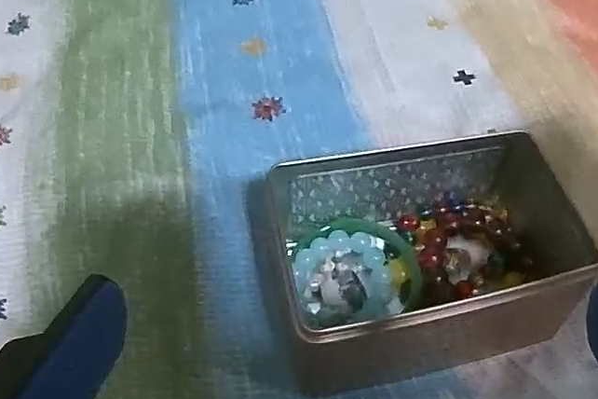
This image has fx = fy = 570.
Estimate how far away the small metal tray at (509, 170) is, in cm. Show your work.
Actual span ≈ 11.0 cm
Edge pixels: (406, 147), (450, 365)
Span in the image = sqrt((450 - 406)^2 + (365 - 147)^2) = 222 px
Distance = focal length * actual span / span in the image = 570 * 11.0 / 222 = 28.2 cm
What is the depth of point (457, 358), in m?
0.26
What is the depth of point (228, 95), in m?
0.38
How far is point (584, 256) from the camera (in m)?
0.25
